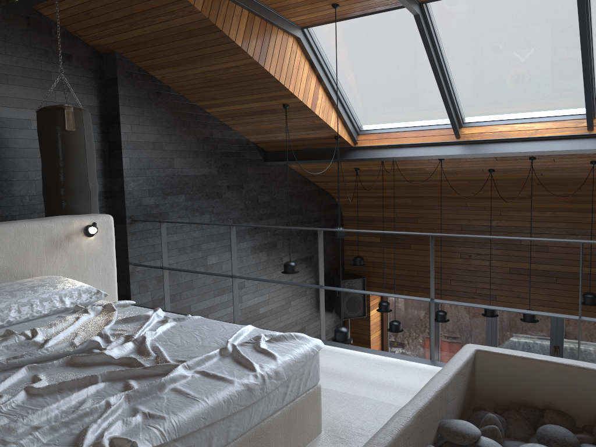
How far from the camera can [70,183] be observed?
4.17 m

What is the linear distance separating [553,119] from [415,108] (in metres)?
1.46

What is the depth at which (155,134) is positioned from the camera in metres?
5.65

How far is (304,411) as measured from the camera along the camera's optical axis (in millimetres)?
2182

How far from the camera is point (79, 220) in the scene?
346cm

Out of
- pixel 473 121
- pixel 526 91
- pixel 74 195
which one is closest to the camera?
pixel 74 195

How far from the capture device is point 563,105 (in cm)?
523

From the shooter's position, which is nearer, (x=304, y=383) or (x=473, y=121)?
(x=304, y=383)

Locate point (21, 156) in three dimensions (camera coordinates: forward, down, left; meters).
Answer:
(4.63, -0.59, 2.48)

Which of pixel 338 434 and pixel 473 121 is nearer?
pixel 338 434

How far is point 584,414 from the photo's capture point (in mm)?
2037

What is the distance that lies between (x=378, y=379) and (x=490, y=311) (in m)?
3.74

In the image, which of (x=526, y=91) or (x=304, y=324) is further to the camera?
(x=304, y=324)

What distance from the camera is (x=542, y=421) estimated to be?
2002 mm

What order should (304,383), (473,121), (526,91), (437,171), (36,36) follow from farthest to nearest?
(437,171) → (473,121) → (526,91) → (36,36) → (304,383)

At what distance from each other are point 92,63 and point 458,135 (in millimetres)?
3980

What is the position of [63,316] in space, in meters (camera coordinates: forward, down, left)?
(2.77, 0.50, 1.26)

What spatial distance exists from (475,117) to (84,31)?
4173 mm

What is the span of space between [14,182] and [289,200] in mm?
4028

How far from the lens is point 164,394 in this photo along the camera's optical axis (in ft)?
5.79

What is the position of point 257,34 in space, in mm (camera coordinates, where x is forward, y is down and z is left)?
(4886, -1783, 383)

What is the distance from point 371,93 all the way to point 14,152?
378 cm

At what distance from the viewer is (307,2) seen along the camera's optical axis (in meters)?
4.81
